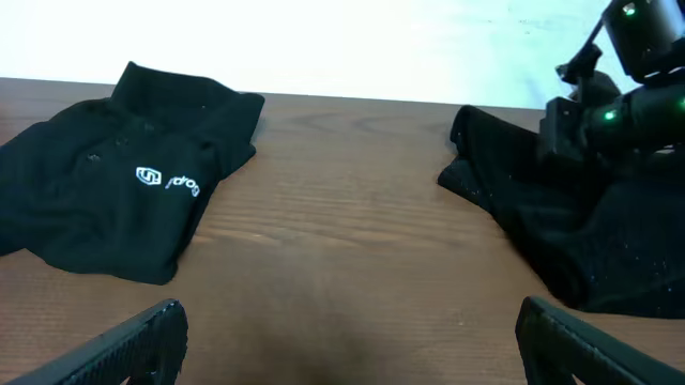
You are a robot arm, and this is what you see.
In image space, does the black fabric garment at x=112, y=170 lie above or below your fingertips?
The black fabric garment at x=112, y=170 appears above the fingertips in the photo.
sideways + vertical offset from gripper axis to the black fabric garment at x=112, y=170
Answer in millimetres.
Move the gripper 219mm to the left and 51mm down.
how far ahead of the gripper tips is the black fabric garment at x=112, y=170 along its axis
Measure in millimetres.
Something like 229mm.
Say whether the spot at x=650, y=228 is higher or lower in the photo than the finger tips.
The spot at x=650, y=228 is higher in the photo.
